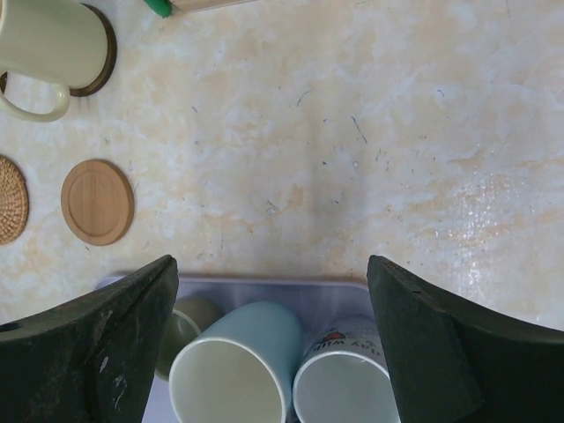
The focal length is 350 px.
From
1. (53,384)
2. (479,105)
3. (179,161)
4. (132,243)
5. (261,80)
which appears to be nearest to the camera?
(53,384)

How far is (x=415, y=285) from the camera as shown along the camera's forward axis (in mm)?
106

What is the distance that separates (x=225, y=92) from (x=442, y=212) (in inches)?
8.34

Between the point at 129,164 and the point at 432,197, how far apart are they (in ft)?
0.93

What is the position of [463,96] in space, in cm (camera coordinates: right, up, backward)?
(13.7, 8.9, -25.7)

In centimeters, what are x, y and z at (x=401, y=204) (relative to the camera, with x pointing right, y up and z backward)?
(9.6, 0.8, -27.7)

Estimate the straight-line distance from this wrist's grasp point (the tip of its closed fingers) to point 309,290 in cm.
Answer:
16.2

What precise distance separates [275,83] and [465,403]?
0.903ft

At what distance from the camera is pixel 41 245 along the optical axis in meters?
0.39

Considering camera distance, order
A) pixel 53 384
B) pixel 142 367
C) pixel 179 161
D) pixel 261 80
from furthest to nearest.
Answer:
pixel 179 161 → pixel 261 80 → pixel 142 367 → pixel 53 384

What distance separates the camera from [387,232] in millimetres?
282

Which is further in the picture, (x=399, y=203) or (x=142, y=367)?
(x=399, y=203)

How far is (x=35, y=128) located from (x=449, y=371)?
17.75 inches

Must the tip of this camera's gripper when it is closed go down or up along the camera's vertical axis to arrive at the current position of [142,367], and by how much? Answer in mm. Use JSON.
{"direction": "down", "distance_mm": 29}

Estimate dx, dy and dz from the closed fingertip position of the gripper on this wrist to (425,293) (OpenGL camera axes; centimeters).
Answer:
(4.5, -0.3, 5.0)

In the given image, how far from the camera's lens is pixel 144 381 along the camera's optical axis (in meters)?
0.11

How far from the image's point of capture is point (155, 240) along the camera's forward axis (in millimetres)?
347

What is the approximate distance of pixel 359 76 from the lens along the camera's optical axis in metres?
0.28

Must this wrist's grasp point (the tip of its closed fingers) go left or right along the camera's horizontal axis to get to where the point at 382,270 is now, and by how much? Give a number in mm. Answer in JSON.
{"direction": "right", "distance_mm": 41}

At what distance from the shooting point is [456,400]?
7.7 centimetres

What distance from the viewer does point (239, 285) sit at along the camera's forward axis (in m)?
0.32

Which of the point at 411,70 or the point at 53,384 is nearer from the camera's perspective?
the point at 53,384

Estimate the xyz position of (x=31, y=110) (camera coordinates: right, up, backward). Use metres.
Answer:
(-0.277, 0.115, -0.377)

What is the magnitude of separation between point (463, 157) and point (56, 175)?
402 millimetres

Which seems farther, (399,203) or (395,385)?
(399,203)

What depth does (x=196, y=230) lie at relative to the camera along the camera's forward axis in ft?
1.09

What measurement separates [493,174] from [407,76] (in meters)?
0.10
